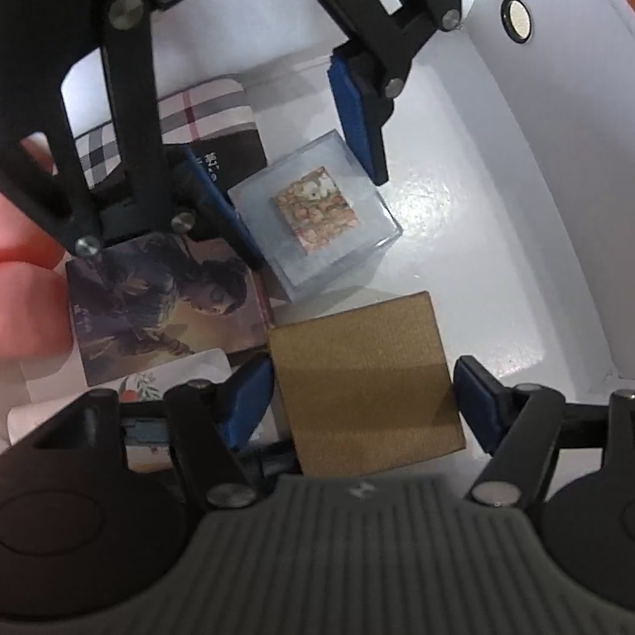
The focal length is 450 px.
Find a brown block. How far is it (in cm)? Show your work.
Location: (367, 382)
Edges: (283, 410), (448, 370)
Span in the image = √((448 - 283)² + (410 - 370)²) = 170 px
Actual span ≈ 4.8 cm
Depth = focal length × actual span / span in the image = 450 × 4.8 / 170 = 12.7 cm
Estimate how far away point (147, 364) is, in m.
0.187
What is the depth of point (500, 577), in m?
0.041
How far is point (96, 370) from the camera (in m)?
0.182
